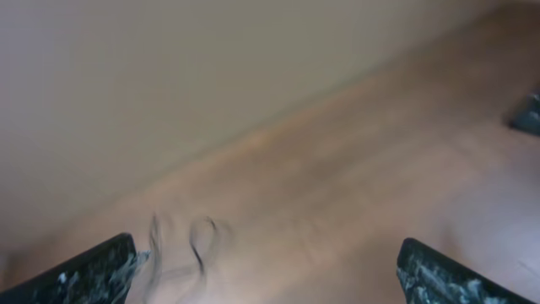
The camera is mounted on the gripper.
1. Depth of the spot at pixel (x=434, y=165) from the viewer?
21.4 inches.
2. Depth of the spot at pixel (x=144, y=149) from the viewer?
25.0 inches.
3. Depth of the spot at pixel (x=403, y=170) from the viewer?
21.8 inches.
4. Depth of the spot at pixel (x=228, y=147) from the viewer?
28.2 inches.
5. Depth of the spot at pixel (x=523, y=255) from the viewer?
16.3 inches.
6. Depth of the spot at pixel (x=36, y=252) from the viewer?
25.4 inches.
